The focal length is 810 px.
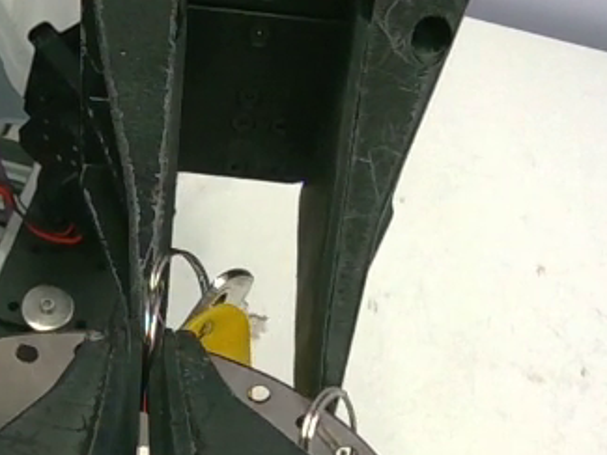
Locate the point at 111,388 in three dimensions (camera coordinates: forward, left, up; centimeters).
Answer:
(11.0, 2.7, -2.3)

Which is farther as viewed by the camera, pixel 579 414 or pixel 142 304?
pixel 579 414

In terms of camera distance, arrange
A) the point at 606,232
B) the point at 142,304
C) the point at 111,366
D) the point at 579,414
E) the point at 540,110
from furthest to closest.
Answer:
the point at 540,110, the point at 606,232, the point at 579,414, the point at 142,304, the point at 111,366

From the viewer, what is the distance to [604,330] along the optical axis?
21.44 inches

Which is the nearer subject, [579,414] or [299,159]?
[299,159]

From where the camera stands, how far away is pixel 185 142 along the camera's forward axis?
21.2 cm

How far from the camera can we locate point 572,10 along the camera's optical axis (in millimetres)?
695

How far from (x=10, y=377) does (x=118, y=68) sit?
2.53 inches

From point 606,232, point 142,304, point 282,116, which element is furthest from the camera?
point 606,232

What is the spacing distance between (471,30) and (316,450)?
0.571 m

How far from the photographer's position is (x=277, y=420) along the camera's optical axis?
0.156 meters

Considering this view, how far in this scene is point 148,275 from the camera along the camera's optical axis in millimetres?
153

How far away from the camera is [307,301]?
17.7 cm

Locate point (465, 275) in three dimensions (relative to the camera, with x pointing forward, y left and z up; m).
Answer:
(0.544, -0.100, -0.031)

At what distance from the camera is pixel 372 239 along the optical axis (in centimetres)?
16.6

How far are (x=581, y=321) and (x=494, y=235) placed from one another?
0.076 metres

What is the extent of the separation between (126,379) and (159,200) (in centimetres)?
4.4

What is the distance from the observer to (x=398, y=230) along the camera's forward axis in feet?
1.805

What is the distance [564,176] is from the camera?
0.611m

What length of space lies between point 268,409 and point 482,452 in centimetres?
35.0

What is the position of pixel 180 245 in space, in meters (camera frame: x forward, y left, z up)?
(0.504, 0.078, -0.011)

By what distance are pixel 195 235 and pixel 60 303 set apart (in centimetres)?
9.9
